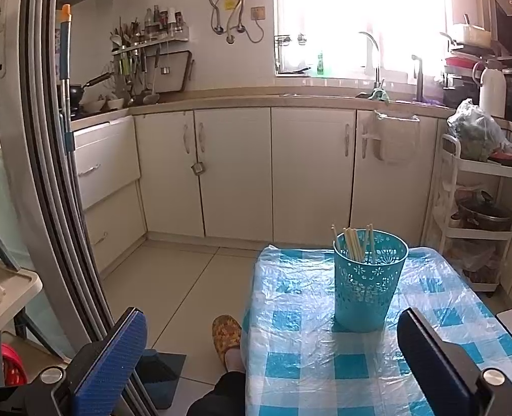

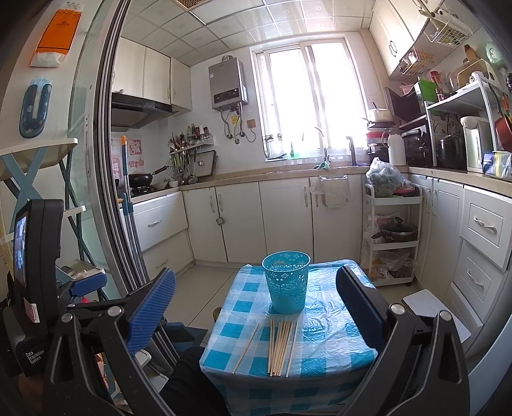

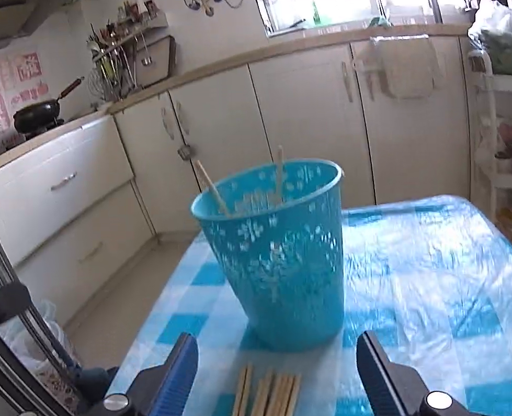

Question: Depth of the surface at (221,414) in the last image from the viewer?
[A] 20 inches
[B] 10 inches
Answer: B

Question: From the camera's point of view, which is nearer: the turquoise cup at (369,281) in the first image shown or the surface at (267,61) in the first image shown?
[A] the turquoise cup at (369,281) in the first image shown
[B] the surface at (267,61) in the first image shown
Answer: A

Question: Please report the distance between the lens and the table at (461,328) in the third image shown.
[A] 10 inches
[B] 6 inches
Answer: A

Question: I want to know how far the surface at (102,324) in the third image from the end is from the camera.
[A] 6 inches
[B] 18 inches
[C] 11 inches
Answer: B

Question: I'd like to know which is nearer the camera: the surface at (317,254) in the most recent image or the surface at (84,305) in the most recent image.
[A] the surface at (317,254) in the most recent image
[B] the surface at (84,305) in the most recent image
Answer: A

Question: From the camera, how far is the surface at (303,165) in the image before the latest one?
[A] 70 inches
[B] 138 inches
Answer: A

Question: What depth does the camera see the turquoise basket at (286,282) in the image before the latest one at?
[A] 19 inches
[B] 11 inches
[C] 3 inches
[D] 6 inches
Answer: A

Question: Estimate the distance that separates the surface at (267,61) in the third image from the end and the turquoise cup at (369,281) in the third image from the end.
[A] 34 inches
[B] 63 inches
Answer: B

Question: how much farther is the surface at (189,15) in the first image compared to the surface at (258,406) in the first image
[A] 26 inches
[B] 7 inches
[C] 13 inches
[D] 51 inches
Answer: D

